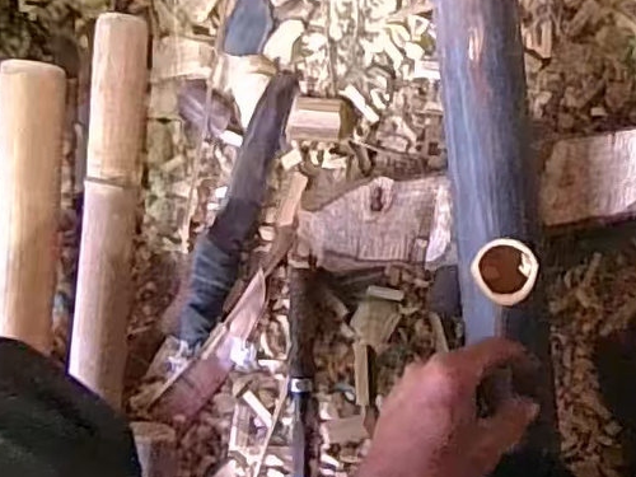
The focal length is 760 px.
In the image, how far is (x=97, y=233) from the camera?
0.70 metres

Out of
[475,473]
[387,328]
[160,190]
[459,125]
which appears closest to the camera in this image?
[475,473]

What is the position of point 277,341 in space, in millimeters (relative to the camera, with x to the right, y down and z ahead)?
(-36, 94, 699)

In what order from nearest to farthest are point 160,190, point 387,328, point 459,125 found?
point 459,125 → point 387,328 → point 160,190

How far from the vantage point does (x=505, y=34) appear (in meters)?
0.56

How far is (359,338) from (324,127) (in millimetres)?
193

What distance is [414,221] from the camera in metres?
0.63

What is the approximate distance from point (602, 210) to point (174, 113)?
0.40m

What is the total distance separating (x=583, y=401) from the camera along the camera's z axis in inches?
24.50

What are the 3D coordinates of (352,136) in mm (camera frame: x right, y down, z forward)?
(32, -91, 691)

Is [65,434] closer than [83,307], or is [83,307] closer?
[65,434]

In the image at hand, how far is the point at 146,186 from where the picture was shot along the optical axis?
739 millimetres

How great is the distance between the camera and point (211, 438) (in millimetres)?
713

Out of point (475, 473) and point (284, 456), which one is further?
point (284, 456)

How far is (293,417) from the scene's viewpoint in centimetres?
68.6

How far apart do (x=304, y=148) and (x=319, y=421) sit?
0.25 m

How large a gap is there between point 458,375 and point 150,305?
36.8cm

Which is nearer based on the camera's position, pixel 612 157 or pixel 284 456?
pixel 612 157

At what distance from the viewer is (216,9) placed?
0.72 meters

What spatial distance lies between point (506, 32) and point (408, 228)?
0.17 m

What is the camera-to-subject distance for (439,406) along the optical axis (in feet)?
1.48

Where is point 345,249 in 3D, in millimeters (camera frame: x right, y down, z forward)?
(24, 10, 644)

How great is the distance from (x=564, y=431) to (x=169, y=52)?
0.49 meters
